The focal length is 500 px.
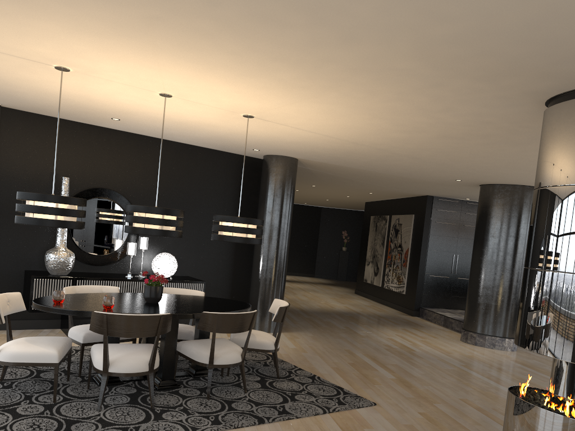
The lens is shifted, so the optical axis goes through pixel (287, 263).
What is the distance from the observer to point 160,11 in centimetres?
281

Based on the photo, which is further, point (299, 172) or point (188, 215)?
point (299, 172)

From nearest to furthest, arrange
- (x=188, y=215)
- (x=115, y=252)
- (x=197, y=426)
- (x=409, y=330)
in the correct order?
(x=197, y=426)
(x=115, y=252)
(x=188, y=215)
(x=409, y=330)

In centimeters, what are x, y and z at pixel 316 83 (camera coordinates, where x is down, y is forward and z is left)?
(-139, 383, -22)

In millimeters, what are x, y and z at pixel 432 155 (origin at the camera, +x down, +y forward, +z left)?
(-1366, 6279, -1839)

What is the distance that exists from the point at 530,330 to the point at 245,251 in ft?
17.0

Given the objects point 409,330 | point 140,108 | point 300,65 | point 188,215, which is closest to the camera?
point 300,65

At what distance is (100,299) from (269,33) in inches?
114

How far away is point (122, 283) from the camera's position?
6.40 m

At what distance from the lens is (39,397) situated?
4072 millimetres

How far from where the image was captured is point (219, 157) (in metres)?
7.65

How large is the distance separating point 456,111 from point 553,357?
2.13 meters

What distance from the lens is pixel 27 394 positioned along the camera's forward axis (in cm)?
410

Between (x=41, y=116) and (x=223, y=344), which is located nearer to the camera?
(x=223, y=344)

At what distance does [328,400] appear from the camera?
4711mm

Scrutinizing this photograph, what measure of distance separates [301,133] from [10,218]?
12.2 ft

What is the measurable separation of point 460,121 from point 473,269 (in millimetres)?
4534

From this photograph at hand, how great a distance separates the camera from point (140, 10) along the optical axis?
283 cm

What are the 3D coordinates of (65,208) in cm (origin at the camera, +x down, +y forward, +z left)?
(-44, 402, 180)

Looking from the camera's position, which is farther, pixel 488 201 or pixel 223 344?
pixel 488 201

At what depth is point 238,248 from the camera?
8013 mm

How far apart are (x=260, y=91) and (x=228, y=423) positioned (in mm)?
2757

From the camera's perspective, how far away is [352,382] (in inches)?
216
